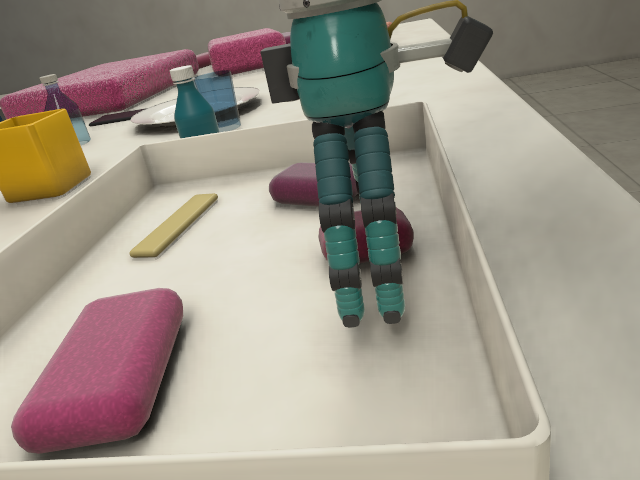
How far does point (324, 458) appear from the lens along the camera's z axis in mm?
168

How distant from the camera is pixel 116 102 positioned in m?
1.211

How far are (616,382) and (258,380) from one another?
0.601 feet

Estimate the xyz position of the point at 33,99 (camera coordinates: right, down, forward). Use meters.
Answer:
(-0.701, -0.344, 1.250)

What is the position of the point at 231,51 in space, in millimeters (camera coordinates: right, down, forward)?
(-245, -523, 1417)

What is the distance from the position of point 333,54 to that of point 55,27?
493.8 cm

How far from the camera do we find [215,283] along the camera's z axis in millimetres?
396

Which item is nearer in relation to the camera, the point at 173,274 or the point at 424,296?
the point at 424,296

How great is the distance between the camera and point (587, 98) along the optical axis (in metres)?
3.293

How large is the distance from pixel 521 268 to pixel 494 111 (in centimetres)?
40.0

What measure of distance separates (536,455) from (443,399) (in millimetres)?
94

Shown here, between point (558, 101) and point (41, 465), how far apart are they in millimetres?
3707

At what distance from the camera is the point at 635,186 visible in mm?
2104

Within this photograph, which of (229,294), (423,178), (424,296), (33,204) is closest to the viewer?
(424,296)

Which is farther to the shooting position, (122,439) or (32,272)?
(32,272)

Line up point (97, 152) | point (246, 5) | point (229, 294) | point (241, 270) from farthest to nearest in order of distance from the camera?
point (246, 5)
point (97, 152)
point (241, 270)
point (229, 294)

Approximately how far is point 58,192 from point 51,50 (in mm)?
4495

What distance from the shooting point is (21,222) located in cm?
62.4

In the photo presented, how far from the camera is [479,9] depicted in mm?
3953

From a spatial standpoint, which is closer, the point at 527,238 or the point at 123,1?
the point at 527,238

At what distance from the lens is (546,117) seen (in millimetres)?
3100

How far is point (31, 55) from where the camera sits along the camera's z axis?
175.13 inches

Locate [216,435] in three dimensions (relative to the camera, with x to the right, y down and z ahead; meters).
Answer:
(-0.052, 0.098, 0.257)
